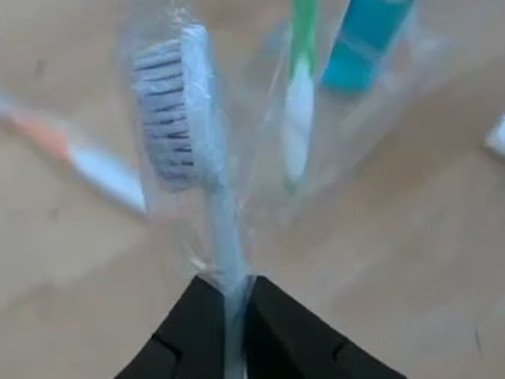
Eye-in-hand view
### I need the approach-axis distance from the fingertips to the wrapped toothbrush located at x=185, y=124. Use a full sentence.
The axial distance from the jaws to the wrapped toothbrush located at x=185, y=124 is 1.1 cm.

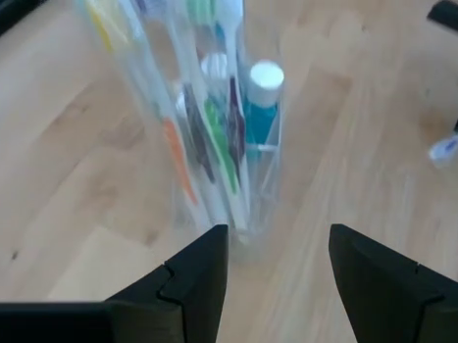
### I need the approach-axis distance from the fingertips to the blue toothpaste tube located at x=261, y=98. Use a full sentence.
The axial distance from the jaws to the blue toothpaste tube located at x=261, y=98 is 12.0 cm.

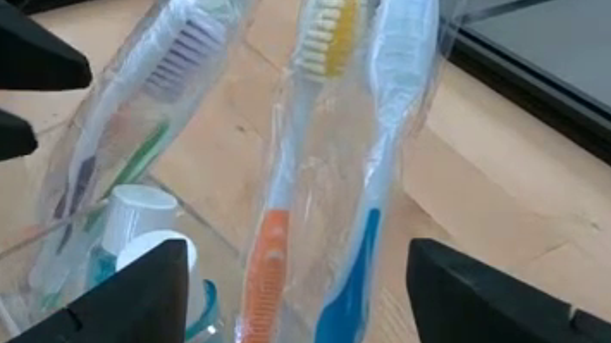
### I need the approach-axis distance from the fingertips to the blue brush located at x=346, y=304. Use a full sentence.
The axial distance from the jaws to the blue brush located at x=346, y=304 is 1.8 cm.

